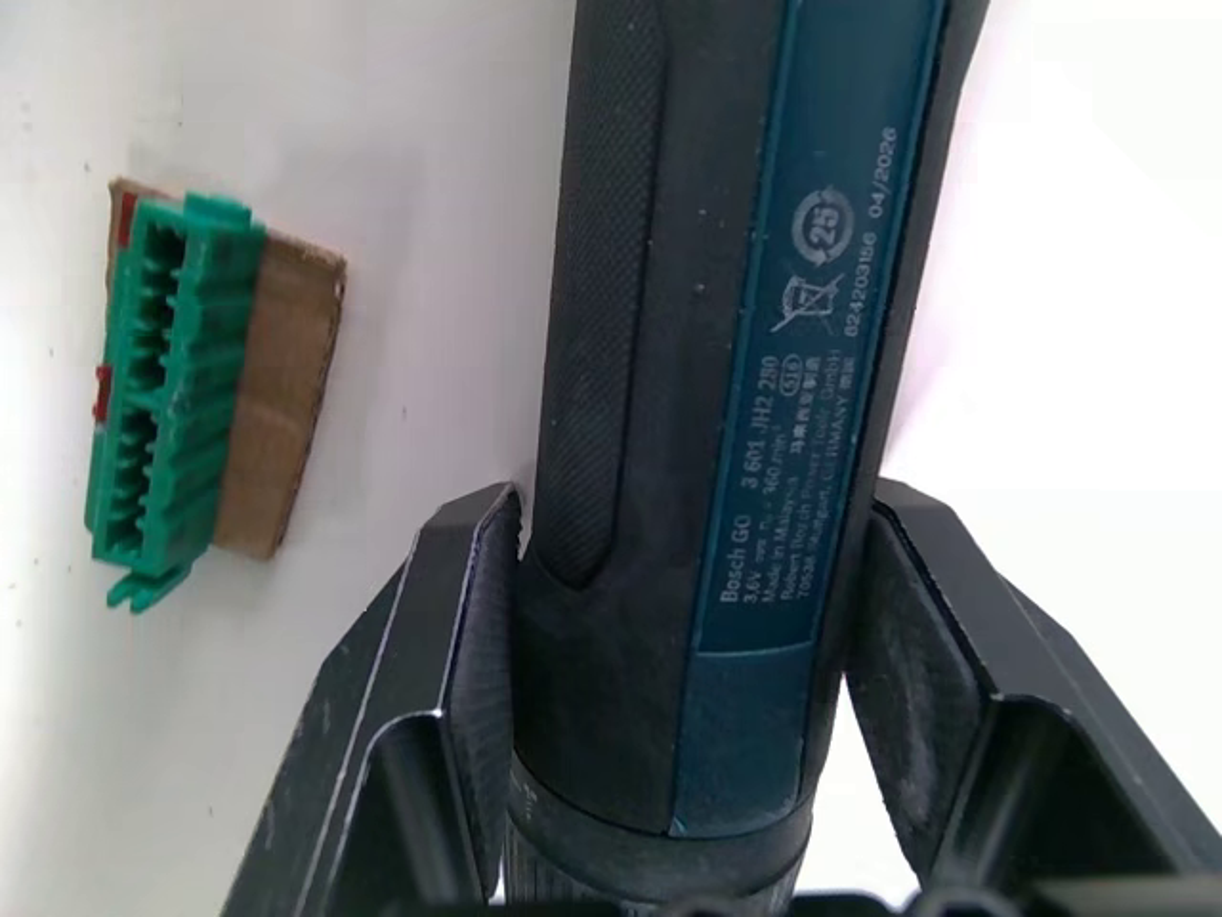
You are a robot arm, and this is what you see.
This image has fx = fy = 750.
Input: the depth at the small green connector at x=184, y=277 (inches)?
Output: It's about 3.1 in away.
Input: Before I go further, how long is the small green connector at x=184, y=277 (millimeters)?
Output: My estimate is 48 mm.
